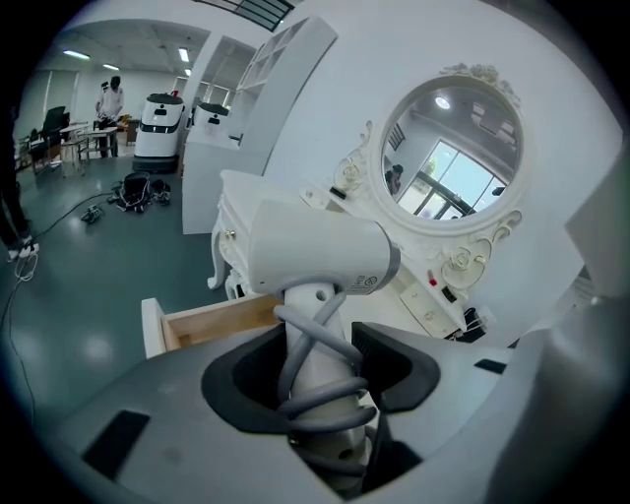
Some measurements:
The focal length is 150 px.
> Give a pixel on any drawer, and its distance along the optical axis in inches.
x=212, y=324, 8 inches
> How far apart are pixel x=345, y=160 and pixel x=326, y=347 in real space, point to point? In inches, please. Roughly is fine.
roughly 26 inches
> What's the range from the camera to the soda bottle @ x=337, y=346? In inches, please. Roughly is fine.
I can't see the soda bottle here.
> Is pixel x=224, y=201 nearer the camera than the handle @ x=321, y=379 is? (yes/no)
no
